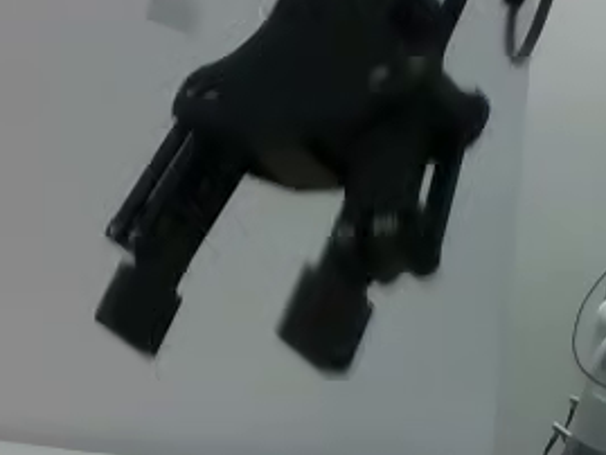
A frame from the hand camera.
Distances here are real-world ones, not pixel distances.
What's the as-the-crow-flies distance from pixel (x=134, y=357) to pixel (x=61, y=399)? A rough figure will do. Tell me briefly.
Straight-line distance, pixel (x=134, y=357) to pixel (x=61, y=399): 0.05 m.
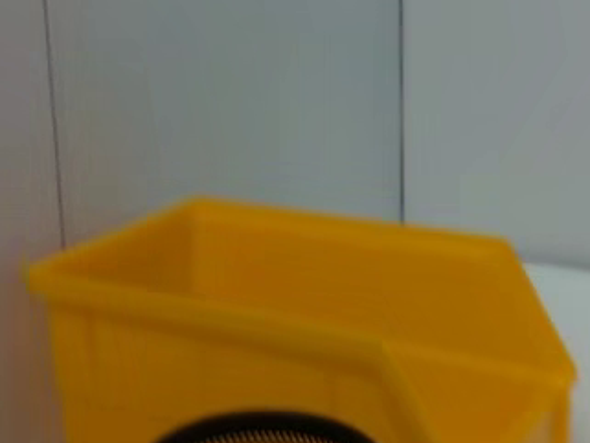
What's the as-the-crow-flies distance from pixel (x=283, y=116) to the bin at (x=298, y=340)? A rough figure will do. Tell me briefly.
Straight-line distance, pixel (x=283, y=116) to the bin at (x=298, y=340): 0.35 m.
